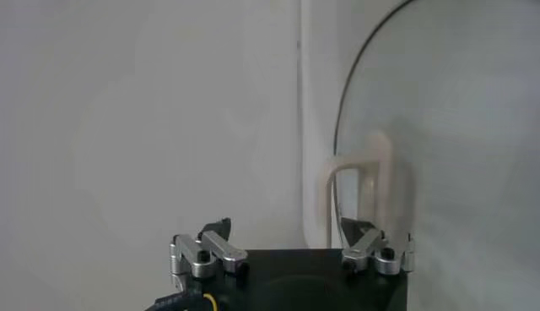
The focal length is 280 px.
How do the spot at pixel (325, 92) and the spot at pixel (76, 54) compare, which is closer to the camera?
The spot at pixel (325, 92)
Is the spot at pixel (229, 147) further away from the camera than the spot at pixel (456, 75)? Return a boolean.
True
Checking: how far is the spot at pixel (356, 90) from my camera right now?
27.8 centimetres
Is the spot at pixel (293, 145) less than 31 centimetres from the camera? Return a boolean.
False
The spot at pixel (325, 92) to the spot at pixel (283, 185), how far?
23.1 centimetres
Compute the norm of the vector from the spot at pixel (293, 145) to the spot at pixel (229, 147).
12.0 centimetres
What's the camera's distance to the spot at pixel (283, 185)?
54.5 centimetres
